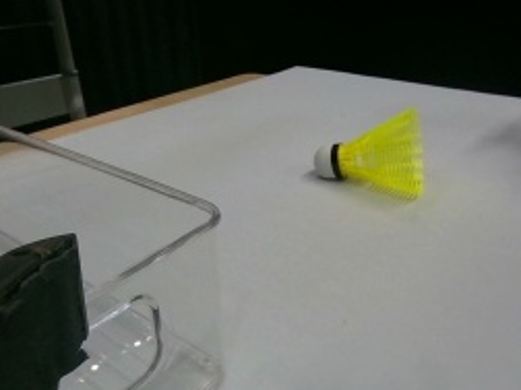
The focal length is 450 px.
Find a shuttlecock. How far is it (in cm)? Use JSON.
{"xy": [379, 153], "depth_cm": 32.6}
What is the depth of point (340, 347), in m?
0.205
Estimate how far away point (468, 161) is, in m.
0.390
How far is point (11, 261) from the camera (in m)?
0.076
